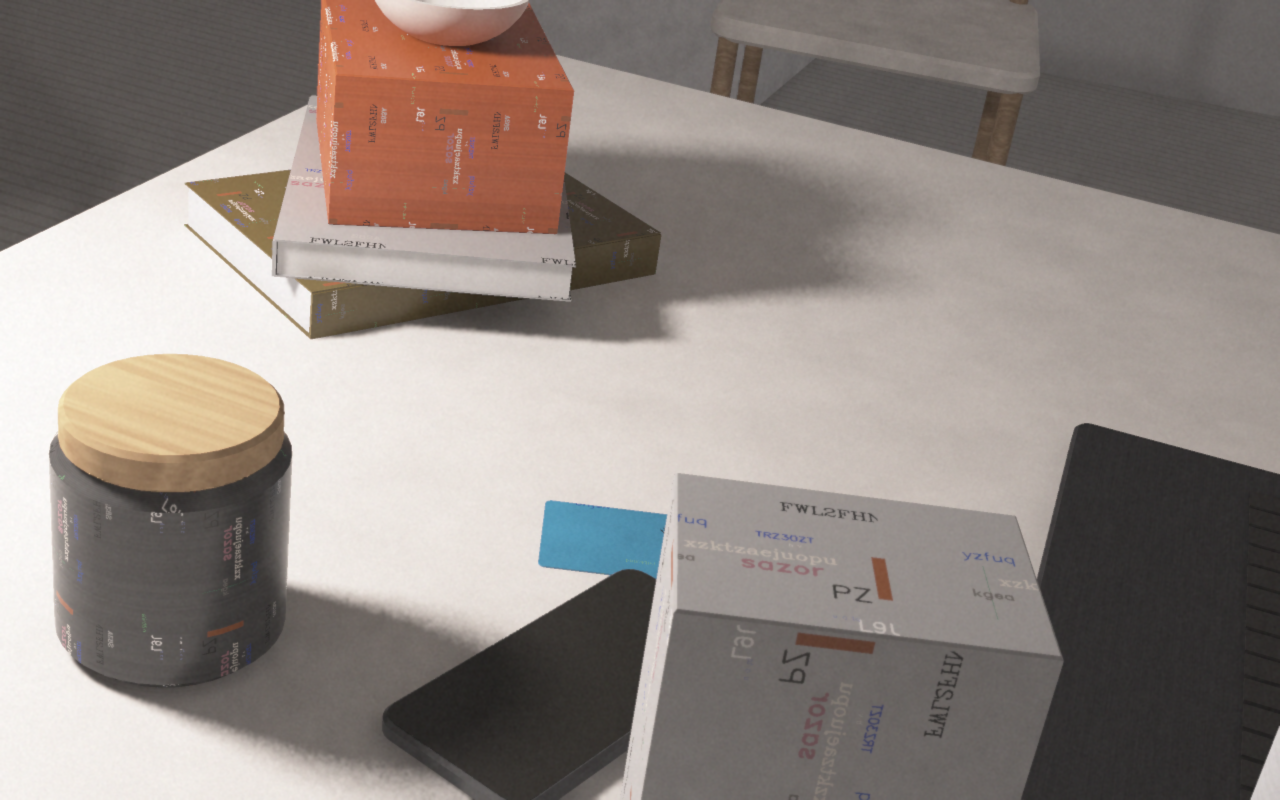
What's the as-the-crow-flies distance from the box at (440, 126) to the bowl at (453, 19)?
6.0 centimeters
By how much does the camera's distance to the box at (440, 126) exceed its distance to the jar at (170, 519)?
29.7 centimeters
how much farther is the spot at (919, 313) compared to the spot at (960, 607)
59.1 centimeters
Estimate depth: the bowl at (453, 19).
89.3 centimeters
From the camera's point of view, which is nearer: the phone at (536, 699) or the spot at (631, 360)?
The phone at (536, 699)
